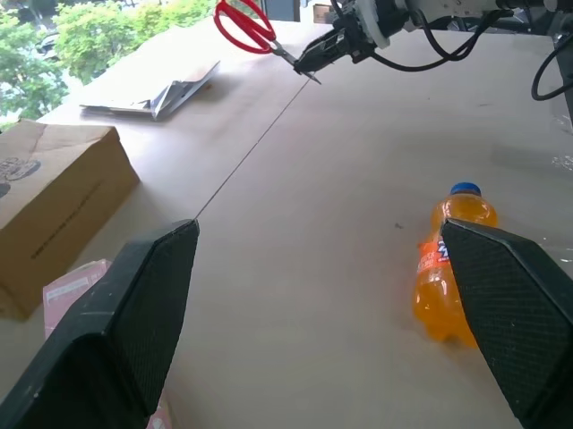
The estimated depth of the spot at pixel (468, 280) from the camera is nine centimetres.
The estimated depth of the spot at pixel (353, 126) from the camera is forty-nine centimetres.
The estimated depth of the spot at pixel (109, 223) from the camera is forty centimetres.
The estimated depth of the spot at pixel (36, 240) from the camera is thirty-one centimetres.
